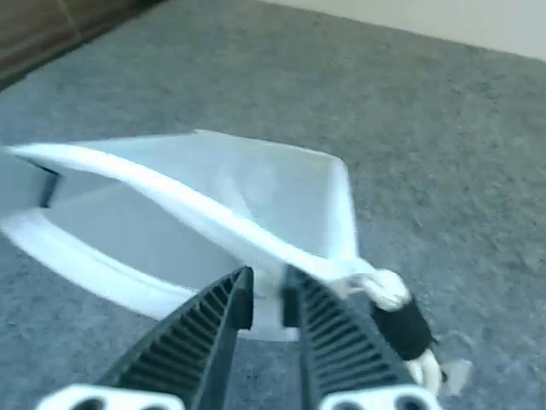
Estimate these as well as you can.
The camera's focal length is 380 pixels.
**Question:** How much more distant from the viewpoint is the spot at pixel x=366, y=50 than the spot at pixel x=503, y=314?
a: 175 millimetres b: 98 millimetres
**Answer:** a: 175 millimetres

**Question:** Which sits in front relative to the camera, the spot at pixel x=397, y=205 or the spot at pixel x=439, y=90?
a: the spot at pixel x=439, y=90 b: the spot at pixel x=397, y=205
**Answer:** b: the spot at pixel x=397, y=205

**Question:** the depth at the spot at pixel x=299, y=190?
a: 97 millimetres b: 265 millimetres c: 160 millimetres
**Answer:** b: 265 millimetres

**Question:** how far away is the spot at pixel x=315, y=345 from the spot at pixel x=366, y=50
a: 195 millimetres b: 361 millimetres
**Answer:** b: 361 millimetres

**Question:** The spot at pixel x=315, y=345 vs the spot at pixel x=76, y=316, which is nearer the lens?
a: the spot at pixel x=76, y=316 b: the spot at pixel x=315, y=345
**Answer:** b: the spot at pixel x=315, y=345

